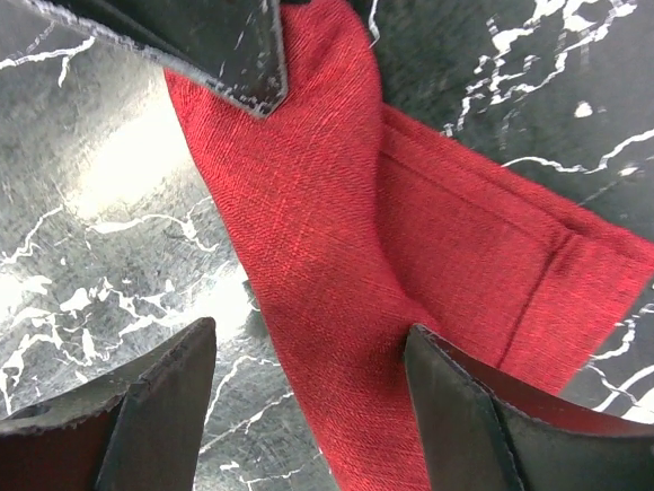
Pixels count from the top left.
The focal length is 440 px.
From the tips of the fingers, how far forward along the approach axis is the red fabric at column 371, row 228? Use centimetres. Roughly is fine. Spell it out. Three centimetres
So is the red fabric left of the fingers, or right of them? Right
